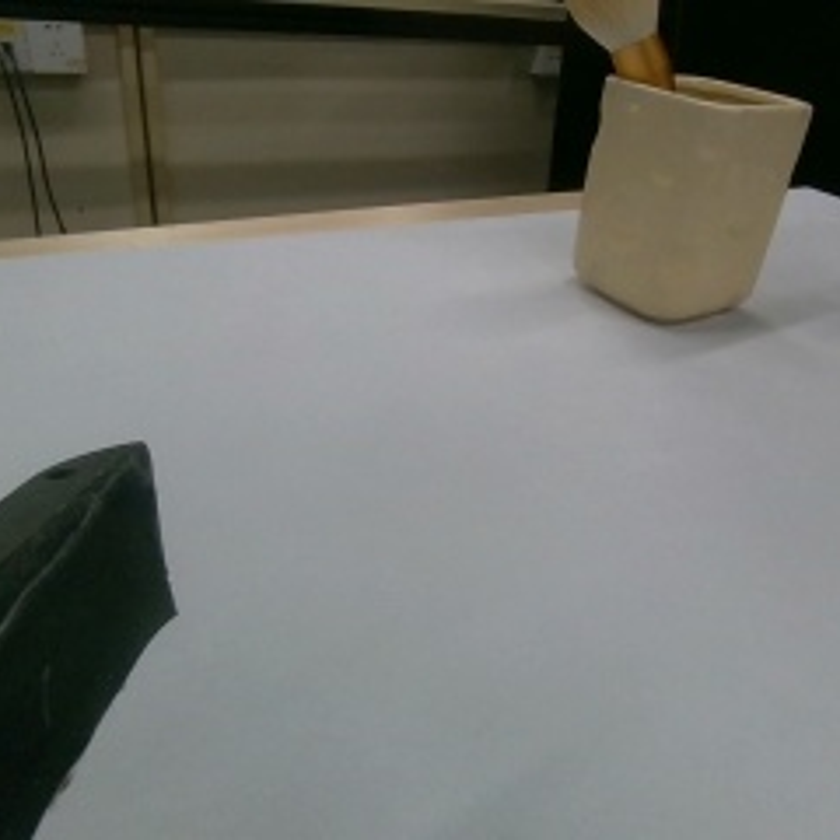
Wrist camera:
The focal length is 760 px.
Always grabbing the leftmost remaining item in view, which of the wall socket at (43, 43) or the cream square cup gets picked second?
the cream square cup
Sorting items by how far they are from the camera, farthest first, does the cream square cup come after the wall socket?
yes
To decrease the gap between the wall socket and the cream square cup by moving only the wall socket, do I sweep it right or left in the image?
right
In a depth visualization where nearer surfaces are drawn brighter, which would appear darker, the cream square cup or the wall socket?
the wall socket
